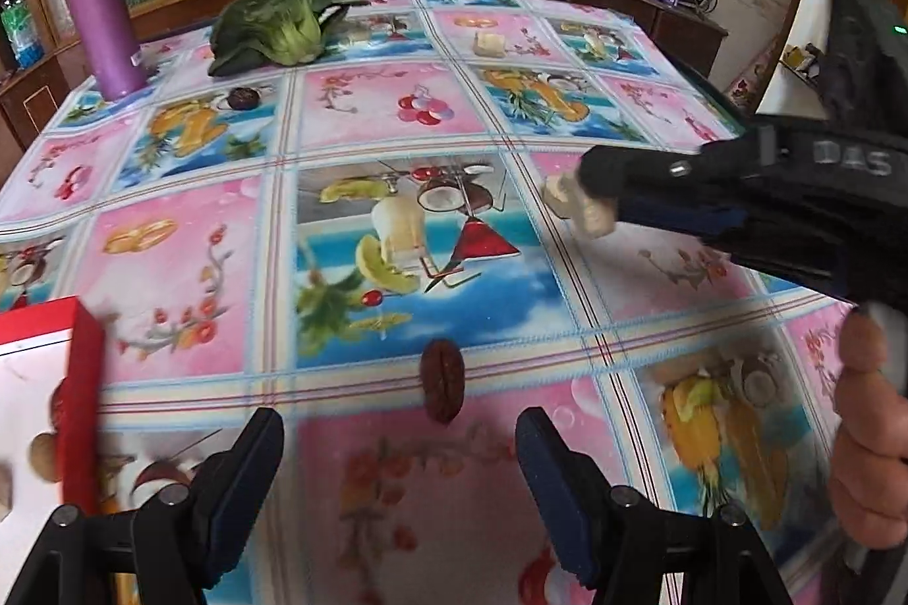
Between the wrinkly brown date-like fruit @ <442, 380> and the leafy green vegetable, the tinier object in reality is the wrinkly brown date-like fruit.
For the leafy green vegetable versus the wrinkly brown date-like fruit @ <442, 380> in the camera frame, the vertical direction is up.
compared to the leafy green vegetable, the red box @ <85, 405> is more to the left in this shot.
To reach the red box @ <85, 405>, the wrinkly brown date-like fruit @ <442, 380> would have to move horizontally in the image, toward the left.
In image terms, the vertical direction the red box @ <85, 405> must move to reach the leafy green vegetable is up.
Pushing the wrinkly brown date-like fruit @ <442, 380> to the leafy green vegetable moves it, in depth from the camera, farther
